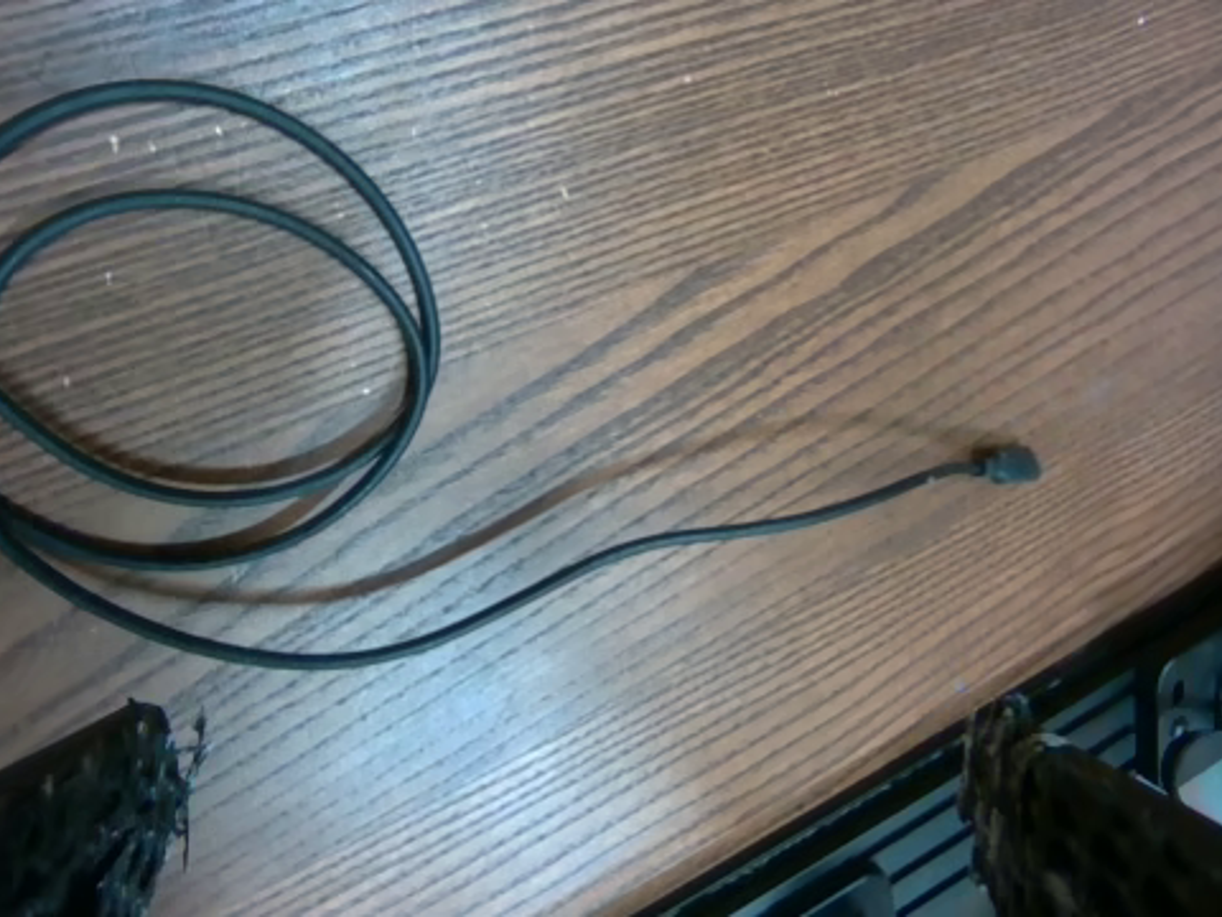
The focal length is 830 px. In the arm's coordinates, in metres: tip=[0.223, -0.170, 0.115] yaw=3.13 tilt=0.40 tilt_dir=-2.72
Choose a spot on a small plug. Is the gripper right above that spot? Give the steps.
Small plug: at (1009, 467)
Spot straight below the gripper: (404, 459)
Gap right in the image ≈ 0.201 m
Gap up in the image ≈ -0.021 m
Image right, in the arm's axes = (cos(yaw), sin(yaw)) = (cos(3.13), sin(3.13)) = (-1.000, 0.012)
Image up, in the arm's axes = (-sin(yaw), cos(yaw)) = (-0.012, -1.000)
Move = gap right × image right + gap up × image up = 0.201 × (-1.000, 0.012) + (-0.021) × (-0.012, -1.000) = (-0.201, 0.023) m
Target = tip + move = (0.223, -0.170) + (-0.201, 0.023) = (0.022, -0.147) m
Length of the move = √((-0.201)² + 0.023²) = 0.202 m
Lined up (within 0.02 m)? 0.202 ≥ 0.02, so no
